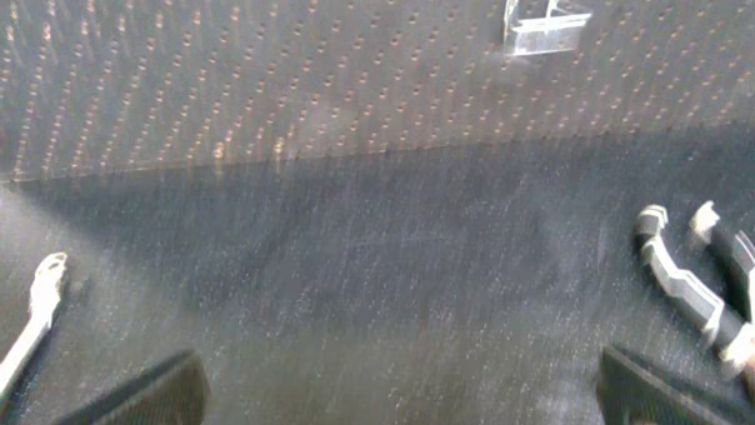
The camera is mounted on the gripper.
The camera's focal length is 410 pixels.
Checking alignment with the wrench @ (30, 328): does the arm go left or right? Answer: left
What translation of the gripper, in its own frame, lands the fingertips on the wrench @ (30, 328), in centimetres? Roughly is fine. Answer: left 24 centimetres, down 10 centimetres, forward 12 centimetres
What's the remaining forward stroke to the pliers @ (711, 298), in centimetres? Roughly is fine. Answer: 13 centimetres
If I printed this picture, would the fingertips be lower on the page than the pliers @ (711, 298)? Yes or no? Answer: yes
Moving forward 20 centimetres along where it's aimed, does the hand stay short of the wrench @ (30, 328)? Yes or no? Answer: no
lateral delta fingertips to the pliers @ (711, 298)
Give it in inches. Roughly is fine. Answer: right 7 inches
